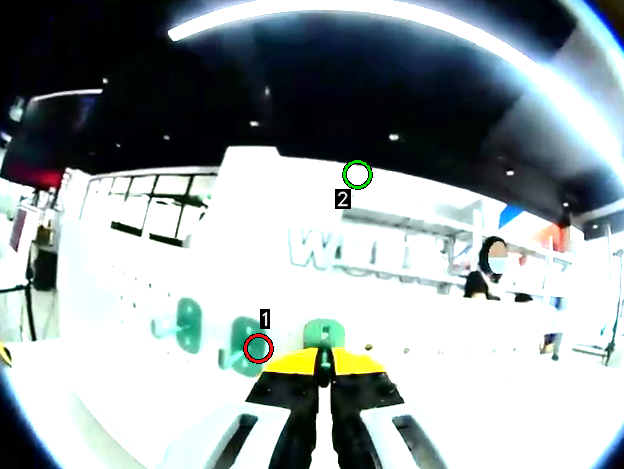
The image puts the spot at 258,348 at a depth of 0.4 ft.
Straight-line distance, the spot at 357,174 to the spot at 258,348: 9.1 ft.
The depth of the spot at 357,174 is 8.9 ft.
